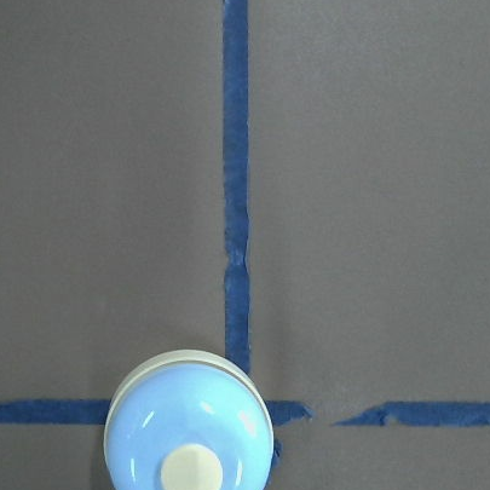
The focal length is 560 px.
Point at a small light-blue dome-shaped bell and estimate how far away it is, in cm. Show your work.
Position in the image: (191, 461)
Endpoints: (108, 467), (269, 414)
Size in pixels = sqrt((269 - 108)^2 + (467 - 414)^2) = 169 px
Actual size: about 5.9 cm
Depth = focal length * actual size / size in pixels = 560 * 5.9 / 169 = 19.6 cm
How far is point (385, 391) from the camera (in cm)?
22.3
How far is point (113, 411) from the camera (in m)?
0.195
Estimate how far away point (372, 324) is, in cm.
22.3
